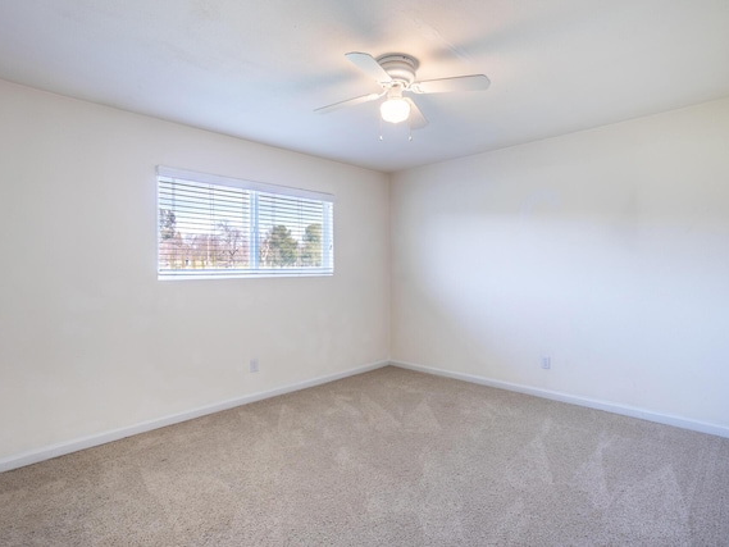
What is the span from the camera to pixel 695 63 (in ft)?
7.47

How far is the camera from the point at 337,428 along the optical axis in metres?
3.16

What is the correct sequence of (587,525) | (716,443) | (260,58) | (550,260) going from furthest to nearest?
(550,260) → (716,443) → (260,58) → (587,525)

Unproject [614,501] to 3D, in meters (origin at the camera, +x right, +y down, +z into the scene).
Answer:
(1.30, 1.19, 2.10)

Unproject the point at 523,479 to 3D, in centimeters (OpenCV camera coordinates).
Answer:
(92, 119, 234)

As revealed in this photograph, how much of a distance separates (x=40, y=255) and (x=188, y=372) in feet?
4.32

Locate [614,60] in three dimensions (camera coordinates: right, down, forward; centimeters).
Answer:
(140, -119, 225)

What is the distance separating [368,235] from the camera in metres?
4.86

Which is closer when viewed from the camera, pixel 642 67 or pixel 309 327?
pixel 642 67

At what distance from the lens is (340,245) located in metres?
4.58

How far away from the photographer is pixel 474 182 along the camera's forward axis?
13.9 ft

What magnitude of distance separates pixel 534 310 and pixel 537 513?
2107 millimetres

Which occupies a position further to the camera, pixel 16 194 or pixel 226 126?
pixel 226 126

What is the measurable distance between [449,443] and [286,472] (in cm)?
110

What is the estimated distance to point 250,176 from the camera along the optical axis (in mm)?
3812

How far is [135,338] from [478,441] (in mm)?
2605

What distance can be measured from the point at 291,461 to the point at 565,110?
3.10 metres

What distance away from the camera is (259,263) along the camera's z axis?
3952 millimetres

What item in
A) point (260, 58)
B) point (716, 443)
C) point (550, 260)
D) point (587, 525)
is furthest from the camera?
point (550, 260)

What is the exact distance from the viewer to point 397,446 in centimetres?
281

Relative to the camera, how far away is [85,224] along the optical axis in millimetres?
2922

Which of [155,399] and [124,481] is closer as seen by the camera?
[124,481]

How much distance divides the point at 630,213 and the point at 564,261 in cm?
65
